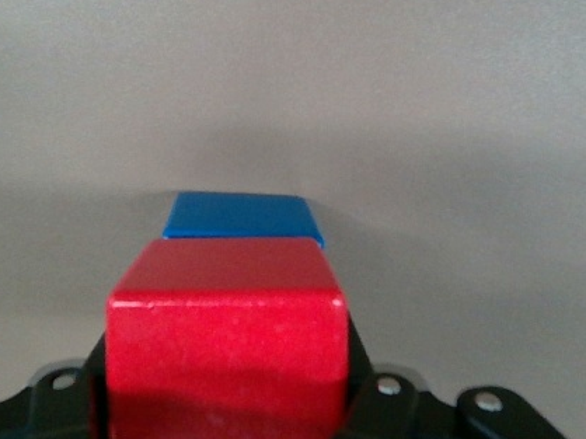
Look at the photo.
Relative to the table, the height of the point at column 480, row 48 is 0 mm.
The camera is 205 mm above the table.
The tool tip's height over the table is 53 mm.
